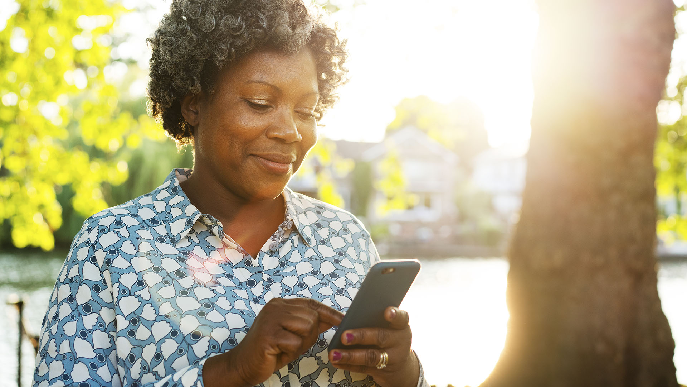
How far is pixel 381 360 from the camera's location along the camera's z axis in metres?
1.51

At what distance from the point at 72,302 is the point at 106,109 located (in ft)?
17.9

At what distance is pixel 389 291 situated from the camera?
58.1 inches

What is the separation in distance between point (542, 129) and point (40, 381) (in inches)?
158

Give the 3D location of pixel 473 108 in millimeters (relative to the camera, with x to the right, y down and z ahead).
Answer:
(15025, -9844, 62938)

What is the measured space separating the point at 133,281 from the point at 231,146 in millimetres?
504

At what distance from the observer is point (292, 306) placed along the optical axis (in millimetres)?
1387

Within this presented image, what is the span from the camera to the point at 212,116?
1800mm

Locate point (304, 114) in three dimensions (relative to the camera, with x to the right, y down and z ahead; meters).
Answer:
(-0.13, -0.27, 1.83)

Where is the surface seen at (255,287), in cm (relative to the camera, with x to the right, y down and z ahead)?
(-27, 29, 166)

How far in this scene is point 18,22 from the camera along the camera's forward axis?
212 inches

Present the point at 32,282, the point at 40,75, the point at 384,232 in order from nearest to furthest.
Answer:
the point at 40,75 → the point at 32,282 → the point at 384,232

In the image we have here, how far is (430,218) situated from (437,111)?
34652 millimetres

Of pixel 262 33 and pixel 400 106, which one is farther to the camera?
pixel 400 106

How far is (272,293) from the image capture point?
5.48 ft

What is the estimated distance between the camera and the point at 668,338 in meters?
4.32

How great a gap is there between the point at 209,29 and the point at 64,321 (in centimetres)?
98

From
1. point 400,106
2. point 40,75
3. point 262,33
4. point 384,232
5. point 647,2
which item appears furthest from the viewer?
point 384,232

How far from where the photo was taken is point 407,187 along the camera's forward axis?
1710 inches

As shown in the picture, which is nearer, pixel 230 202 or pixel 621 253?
pixel 230 202

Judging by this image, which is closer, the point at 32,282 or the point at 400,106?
the point at 400,106

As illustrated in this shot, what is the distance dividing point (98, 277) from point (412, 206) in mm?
41803

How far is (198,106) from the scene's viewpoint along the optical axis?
191cm
